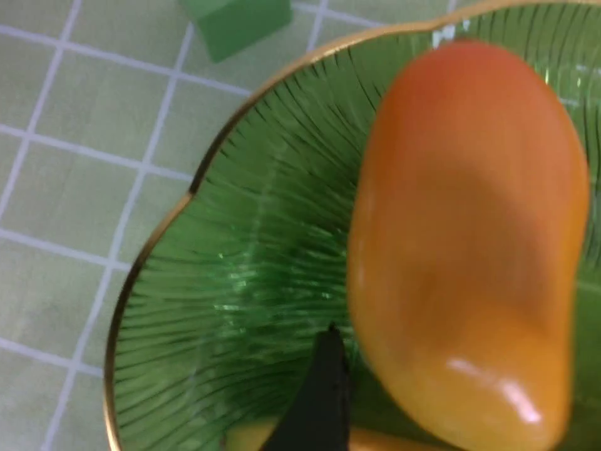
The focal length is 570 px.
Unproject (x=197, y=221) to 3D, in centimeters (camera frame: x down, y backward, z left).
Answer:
(-0.1, -17.3, 3.2)

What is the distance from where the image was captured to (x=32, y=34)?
0.756 feet

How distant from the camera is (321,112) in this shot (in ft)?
0.577

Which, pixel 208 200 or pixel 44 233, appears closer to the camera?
pixel 208 200

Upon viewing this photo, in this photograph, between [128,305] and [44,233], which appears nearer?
[128,305]

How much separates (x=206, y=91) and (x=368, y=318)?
0.122 m

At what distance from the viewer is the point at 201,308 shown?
0.178 metres

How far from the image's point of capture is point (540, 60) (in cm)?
17.3

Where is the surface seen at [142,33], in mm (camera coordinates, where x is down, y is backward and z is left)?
(-75, -224, 62)

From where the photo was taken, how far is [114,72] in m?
0.221

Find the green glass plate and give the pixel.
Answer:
(250,269)

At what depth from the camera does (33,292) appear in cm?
21.5

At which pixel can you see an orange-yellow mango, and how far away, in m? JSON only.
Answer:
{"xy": [470, 251], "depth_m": 0.130}

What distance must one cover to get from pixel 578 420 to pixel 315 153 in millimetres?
125

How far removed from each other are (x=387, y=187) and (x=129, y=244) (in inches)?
4.52

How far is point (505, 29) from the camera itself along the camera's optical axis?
0.169m

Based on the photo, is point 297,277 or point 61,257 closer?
point 297,277

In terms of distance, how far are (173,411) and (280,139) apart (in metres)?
0.089

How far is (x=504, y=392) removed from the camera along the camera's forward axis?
0.395ft
